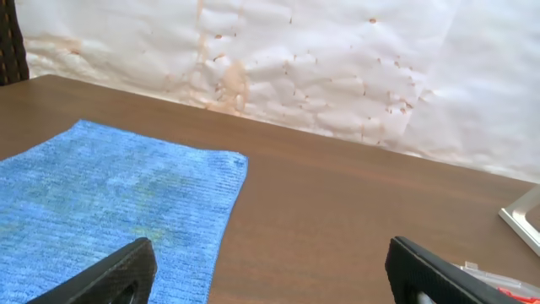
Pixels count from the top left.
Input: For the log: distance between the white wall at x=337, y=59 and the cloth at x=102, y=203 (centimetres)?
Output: 48.0 centimeters
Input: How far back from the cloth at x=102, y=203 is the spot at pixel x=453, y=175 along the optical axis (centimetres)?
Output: 26.0 centimeters
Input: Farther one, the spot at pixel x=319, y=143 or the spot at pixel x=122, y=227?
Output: The spot at pixel x=319, y=143
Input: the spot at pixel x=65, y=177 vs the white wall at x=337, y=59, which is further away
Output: The white wall at x=337, y=59
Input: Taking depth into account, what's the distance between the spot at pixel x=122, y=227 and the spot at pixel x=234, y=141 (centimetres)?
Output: 25.9 centimeters
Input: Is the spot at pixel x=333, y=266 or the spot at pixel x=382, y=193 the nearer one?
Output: The spot at pixel x=333, y=266
